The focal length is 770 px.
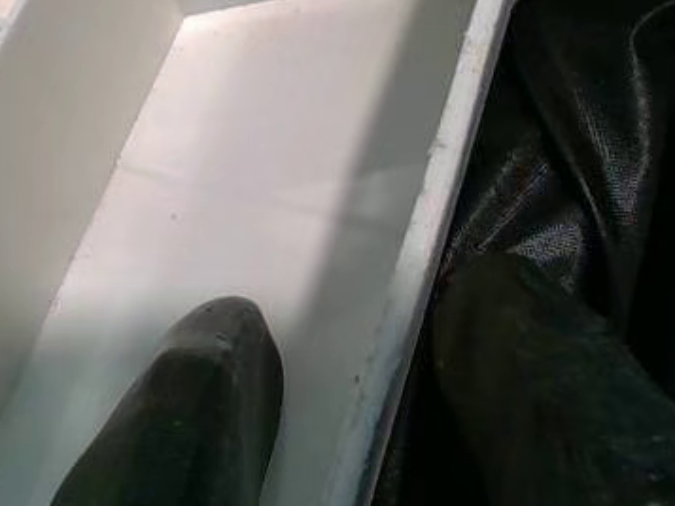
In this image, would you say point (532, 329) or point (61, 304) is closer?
point (532, 329)

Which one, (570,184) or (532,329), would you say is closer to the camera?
(532,329)

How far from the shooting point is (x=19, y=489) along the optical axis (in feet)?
0.377

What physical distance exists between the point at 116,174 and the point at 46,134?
21 millimetres

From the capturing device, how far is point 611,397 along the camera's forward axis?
0.068 meters

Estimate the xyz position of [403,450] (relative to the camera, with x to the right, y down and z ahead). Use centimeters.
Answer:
(0.8, 2.4, 9.3)

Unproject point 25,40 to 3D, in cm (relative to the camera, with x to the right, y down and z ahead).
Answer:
(-4.7, -3.2, 11.2)

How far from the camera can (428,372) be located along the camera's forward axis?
0.319 ft

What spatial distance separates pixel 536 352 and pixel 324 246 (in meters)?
0.054

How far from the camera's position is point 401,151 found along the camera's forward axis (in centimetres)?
12.9

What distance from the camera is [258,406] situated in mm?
84

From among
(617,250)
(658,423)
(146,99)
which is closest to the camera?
(658,423)

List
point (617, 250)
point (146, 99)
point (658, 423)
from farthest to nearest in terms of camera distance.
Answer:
point (146, 99)
point (617, 250)
point (658, 423)

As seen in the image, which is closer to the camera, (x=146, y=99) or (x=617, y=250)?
(x=617, y=250)

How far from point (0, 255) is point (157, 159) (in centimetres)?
3.6

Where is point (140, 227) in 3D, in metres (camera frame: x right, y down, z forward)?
(-0.034, -0.004, 0.132)

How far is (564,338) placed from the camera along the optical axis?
7.5 cm

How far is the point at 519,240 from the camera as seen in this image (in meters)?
0.107

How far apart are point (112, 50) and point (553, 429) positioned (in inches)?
4.00

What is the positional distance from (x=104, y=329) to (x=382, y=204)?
5.0 cm

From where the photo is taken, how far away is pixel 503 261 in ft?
0.306

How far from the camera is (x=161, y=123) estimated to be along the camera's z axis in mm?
142
